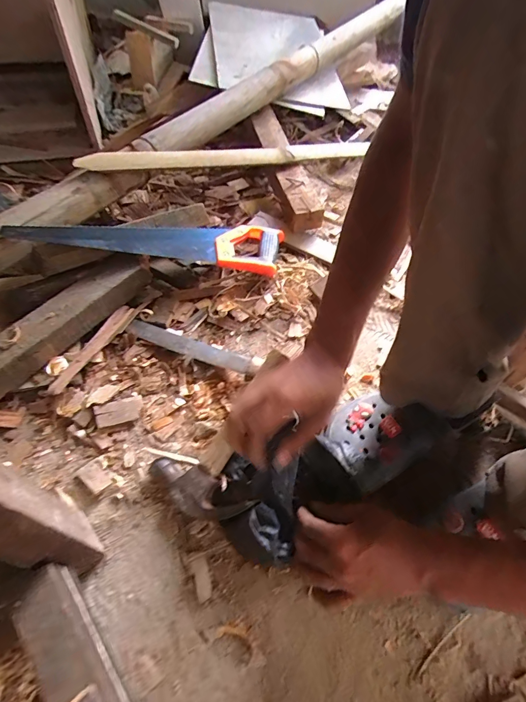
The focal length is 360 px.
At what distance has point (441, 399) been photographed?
14.81 inches

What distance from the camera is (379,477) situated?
0.420m

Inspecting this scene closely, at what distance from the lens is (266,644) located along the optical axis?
35.9 cm

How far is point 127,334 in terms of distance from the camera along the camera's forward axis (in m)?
0.555

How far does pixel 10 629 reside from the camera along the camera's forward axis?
0.355 m

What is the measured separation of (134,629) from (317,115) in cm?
113.9

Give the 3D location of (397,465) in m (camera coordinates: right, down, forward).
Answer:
(0.158, 0.135, 0.424)

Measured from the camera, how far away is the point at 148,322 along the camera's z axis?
0.572 metres

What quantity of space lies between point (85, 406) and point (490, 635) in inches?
21.06

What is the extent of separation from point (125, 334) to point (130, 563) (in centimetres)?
31.2

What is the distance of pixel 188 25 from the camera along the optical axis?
101.3 centimetres

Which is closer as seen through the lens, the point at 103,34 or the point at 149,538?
the point at 149,538

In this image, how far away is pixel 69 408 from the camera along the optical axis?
1.583ft

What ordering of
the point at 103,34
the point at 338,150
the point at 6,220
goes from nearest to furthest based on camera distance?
the point at 6,220 < the point at 338,150 < the point at 103,34

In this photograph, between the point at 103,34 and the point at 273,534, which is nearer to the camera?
the point at 273,534

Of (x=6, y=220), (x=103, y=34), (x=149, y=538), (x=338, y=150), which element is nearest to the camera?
(x=149, y=538)

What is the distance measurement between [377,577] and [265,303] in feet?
1.388

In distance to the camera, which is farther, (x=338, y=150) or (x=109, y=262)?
(x=338, y=150)

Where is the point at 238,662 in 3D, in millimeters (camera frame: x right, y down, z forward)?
(-25, 307, 350)

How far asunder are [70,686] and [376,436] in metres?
0.359

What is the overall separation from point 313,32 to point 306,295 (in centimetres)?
107.6

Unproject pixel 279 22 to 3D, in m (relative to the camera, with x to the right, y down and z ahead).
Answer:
(0.049, -0.990, 1.128)

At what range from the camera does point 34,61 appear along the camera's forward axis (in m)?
1.023
